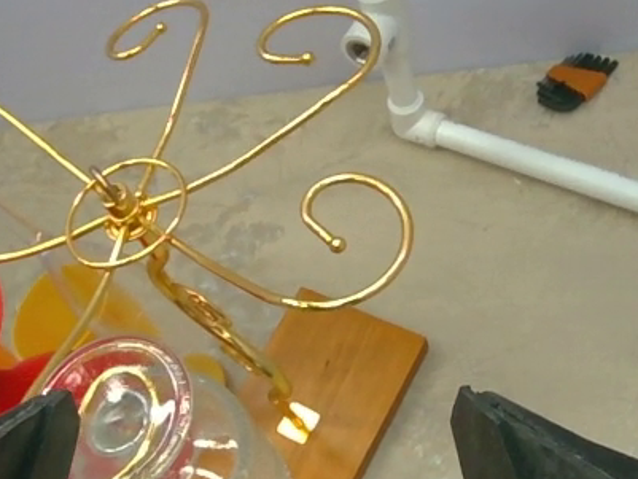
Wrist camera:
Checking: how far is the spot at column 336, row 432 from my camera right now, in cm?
53.0cm.
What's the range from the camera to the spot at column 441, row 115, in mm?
654mm.
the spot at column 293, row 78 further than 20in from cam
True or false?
True.
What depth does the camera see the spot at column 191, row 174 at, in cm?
73.6cm.
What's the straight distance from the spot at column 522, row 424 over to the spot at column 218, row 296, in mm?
551mm.
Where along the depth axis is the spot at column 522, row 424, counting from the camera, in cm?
11.0cm.
